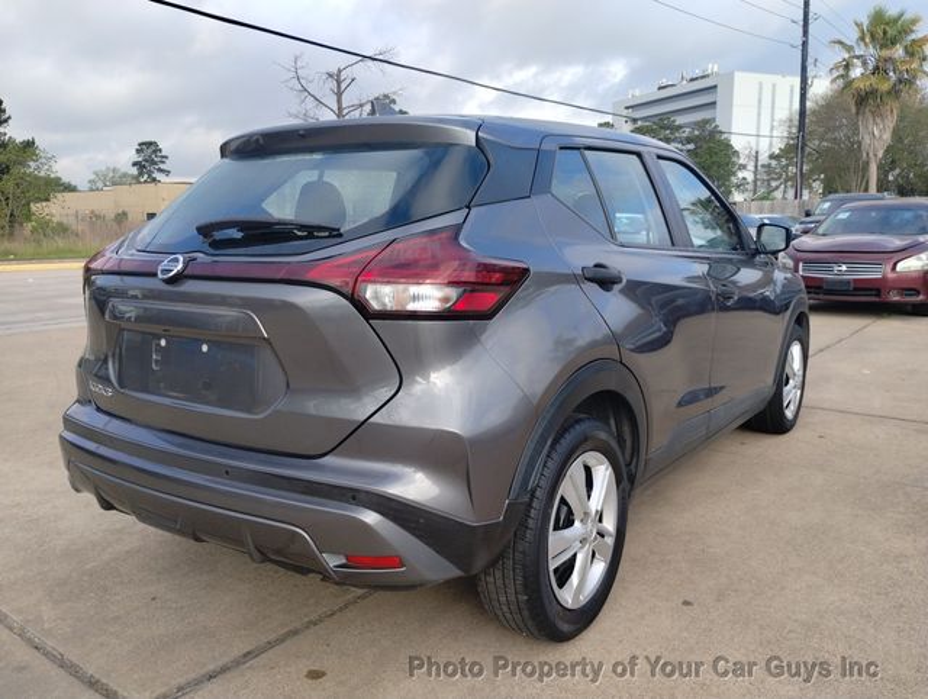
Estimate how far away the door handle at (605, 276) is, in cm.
215.0
